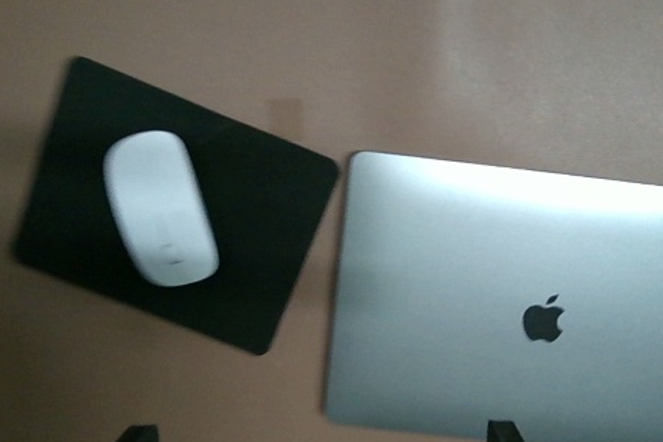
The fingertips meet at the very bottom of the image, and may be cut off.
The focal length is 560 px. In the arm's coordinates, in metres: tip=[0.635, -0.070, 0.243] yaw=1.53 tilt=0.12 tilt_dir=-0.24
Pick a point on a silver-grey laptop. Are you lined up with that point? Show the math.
Silver-grey laptop: pixel (572, 308)
Going straight down, the gripper lands at: (354, 242)
Offset right in the image ≈ 0.159 m
Offset up in the image ≈ -0.053 m
Image right, in the arm's axes = (cos(yaw), sin(yaw)) = (cos(1.53), sin(1.53)) = (0.041, 0.999)
Image up, in the arm's axes = (-sin(yaw), cos(yaw)) = (-0.999, 0.041)
Move = offset right × image right + offset up × image up = 0.159 × (0.041, 0.999) + (-0.053) × (-0.999, 0.041) = (0.059, 0.157) m
Goal = tip + move = (0.635, -0.070) + (0.059, 0.157) = (0.694, 0.087) m
Distance to move = √(0.059² + 0.157²) = 0.168 m
Lined up (within 0.02 m)? 0.168 ≥ 0.02, so no
